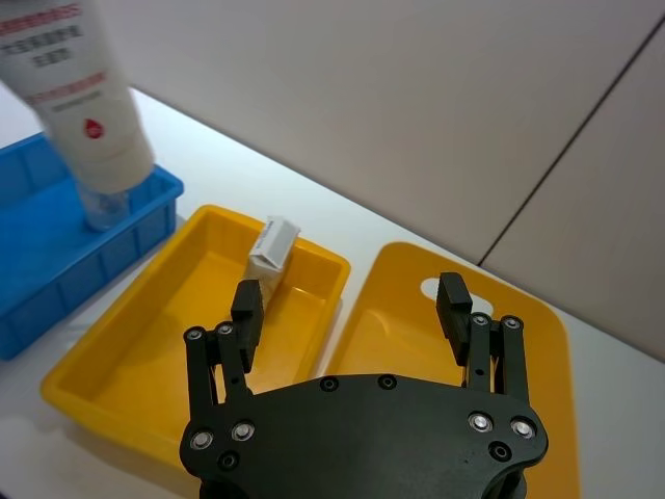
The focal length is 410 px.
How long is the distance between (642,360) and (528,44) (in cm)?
46.0

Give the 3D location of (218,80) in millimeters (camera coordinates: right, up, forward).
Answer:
(-183, 267, 647)

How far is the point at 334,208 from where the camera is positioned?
2.064 ft

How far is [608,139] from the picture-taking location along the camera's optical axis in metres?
0.435

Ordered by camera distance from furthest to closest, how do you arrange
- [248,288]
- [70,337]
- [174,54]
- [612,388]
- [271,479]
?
[174,54], [612,388], [70,337], [248,288], [271,479]

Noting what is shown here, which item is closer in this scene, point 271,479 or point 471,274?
point 271,479

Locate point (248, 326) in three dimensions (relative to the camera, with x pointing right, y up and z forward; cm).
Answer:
(-3.4, -3.1, 16.1)

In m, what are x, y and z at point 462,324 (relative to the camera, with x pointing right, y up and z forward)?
(0.051, -0.030, 0.161)

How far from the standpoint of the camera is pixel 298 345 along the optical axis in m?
0.449

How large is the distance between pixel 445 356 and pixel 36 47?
46.8 cm

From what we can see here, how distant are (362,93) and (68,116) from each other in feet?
1.199

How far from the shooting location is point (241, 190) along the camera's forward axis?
0.598 m

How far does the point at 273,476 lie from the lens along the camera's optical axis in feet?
0.311

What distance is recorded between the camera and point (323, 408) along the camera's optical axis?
0.365 feet

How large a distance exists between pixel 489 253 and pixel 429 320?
0.599ft

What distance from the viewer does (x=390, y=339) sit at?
484mm

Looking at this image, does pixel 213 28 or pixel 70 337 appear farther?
pixel 213 28

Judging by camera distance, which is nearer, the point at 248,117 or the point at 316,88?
the point at 316,88

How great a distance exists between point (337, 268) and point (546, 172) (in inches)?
11.00

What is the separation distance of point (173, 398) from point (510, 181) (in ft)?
1.515

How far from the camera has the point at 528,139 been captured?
1.566 feet

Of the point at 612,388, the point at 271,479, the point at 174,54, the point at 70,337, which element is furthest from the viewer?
the point at 174,54

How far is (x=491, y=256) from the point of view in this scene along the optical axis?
60.4 cm
